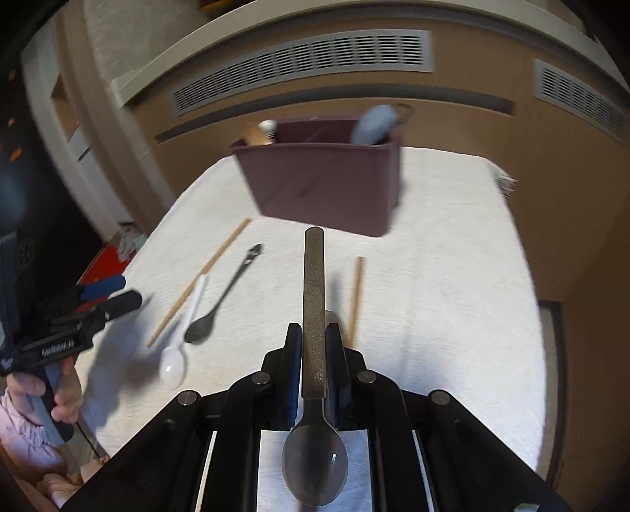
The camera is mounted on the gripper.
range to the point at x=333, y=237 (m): 0.26
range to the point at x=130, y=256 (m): 1.23
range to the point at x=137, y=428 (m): 0.15
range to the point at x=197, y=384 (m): 0.18
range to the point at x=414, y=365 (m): 0.16
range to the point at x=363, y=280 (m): 0.22
